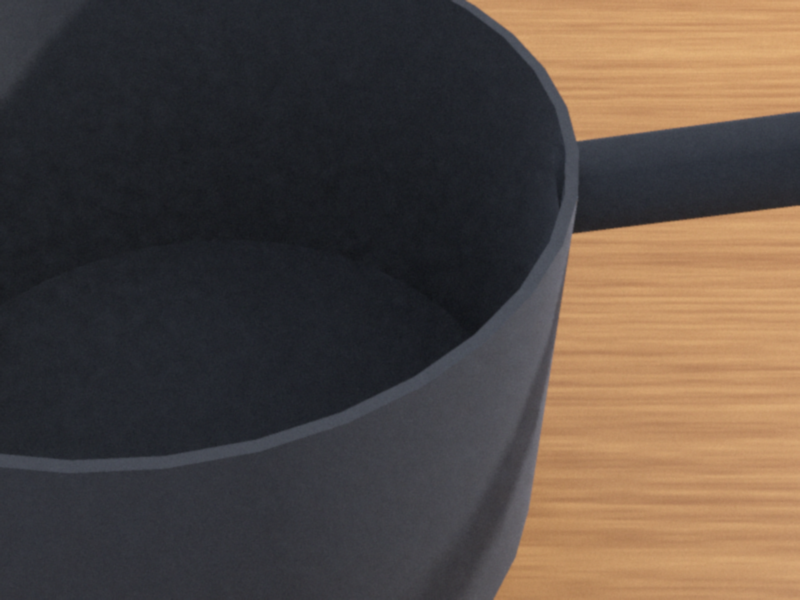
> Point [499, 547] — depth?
34.1 cm
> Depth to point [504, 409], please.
29.6 cm
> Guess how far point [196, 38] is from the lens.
40.7 cm
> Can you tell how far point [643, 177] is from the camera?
30.9 cm
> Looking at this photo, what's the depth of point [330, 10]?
39.2 cm
